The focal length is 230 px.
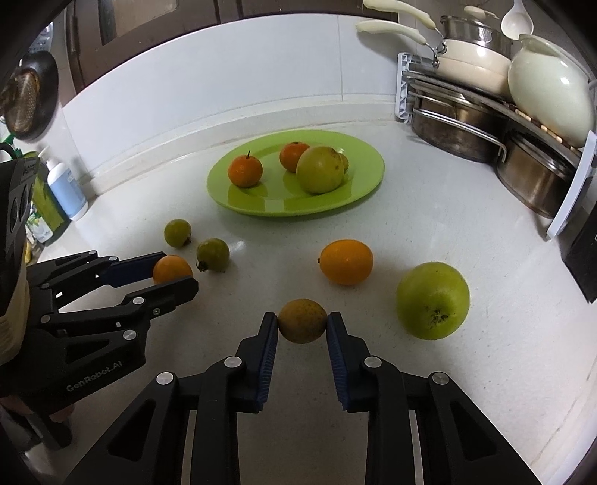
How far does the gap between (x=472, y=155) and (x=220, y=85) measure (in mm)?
469

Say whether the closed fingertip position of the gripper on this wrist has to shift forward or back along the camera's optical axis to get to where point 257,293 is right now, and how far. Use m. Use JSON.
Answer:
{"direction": "forward", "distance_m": 0.042}

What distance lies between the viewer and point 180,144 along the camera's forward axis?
1.197 feet

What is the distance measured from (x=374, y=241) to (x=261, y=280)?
4.04 inches

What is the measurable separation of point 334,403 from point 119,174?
0.544 metres

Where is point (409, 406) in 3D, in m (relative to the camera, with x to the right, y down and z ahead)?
(0.037, 0.052, 0.060)

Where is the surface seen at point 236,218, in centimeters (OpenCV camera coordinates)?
(-6.9, -3.9, 23.2)

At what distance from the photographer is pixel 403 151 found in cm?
31.4

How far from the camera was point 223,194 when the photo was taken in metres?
0.237

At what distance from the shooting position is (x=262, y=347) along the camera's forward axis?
88mm

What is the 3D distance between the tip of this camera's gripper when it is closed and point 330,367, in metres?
0.037

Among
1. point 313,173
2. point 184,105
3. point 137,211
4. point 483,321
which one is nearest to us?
point 483,321

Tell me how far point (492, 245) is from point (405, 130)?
0.319 m

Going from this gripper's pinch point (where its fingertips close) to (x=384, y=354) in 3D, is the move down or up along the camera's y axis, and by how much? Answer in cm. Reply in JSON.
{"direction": "down", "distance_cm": 2.7}

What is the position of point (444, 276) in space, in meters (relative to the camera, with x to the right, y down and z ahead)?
(0.081, 0.012, 0.112)

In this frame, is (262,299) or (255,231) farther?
(255,231)

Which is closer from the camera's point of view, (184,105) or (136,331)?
(136,331)

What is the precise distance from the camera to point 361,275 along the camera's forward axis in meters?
0.153

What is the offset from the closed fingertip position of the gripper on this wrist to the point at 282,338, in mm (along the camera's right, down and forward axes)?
(-14, 18, 17)

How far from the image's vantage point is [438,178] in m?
0.260

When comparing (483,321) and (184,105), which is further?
(184,105)

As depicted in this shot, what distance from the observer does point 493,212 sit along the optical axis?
0.211 meters

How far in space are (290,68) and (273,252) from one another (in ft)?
1.206

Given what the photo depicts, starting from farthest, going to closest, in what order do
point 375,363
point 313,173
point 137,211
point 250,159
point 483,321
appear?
1. point 137,211
2. point 250,159
3. point 313,173
4. point 483,321
5. point 375,363

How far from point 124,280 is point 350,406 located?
0.166m

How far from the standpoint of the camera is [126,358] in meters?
0.069

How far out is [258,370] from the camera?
0.075 m
